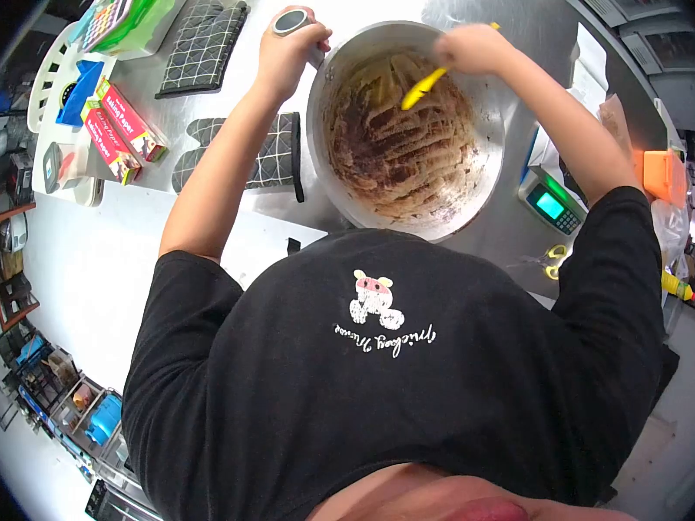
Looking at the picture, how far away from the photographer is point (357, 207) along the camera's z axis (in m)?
0.39

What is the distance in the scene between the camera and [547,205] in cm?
47.9

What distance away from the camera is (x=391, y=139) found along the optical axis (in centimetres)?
43.4

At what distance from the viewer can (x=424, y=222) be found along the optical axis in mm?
448

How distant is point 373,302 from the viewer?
204 millimetres

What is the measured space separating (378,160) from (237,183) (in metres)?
0.26

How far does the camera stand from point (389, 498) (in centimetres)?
9.7

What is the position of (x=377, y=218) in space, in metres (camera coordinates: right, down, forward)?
(0.046, -0.065, 0.407)

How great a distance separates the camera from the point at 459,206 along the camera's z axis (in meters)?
0.46

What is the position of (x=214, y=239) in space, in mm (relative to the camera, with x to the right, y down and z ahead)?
(-155, -25, 283)

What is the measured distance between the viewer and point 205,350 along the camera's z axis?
16.1cm

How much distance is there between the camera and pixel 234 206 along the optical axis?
28.7 cm

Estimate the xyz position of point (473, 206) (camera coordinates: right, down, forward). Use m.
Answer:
(0.234, -0.102, 0.450)
